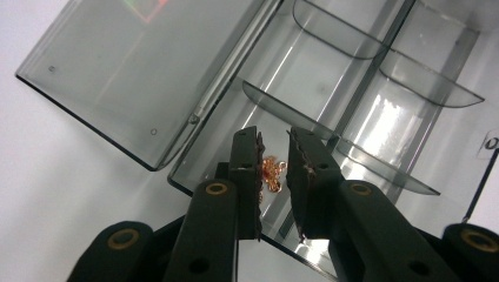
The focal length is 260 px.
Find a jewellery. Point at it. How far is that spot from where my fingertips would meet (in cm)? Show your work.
Where the fingertips would meet: pixel (271, 158), depth: about 11.4 cm
Jewellery: pixel (272, 167), depth: about 15.2 cm
Ahead = object depth - fingertip depth = 15.2 - 11.4 = 3.8 cm
Right of the fingertips: about 0.4 cm
Down from the fingertips: about 0.8 cm
Straight-line distance = sqrt(ahead^2 + right^2 + down^2) = sqrt(3.8^2 + 0.4^2 + 0.8^2) = 3.9 cm
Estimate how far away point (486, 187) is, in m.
0.160
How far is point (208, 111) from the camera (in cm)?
11.5
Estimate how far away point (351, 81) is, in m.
0.162
